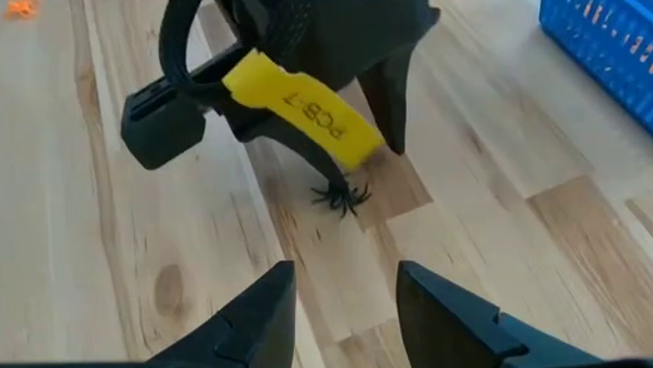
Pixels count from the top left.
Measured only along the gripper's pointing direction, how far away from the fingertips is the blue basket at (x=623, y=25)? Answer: 5.3 inches.
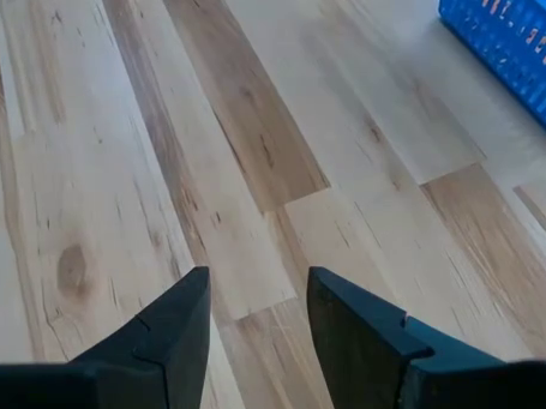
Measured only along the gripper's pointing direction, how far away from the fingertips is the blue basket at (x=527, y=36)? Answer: 5.2 inches.
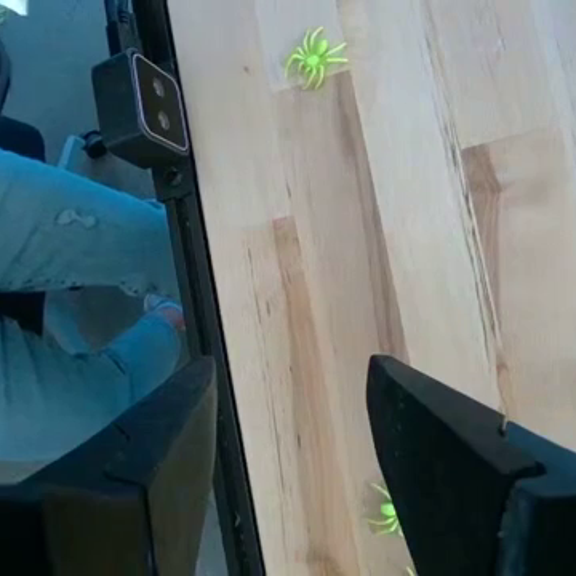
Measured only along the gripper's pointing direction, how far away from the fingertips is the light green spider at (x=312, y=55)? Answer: 8.3 inches.
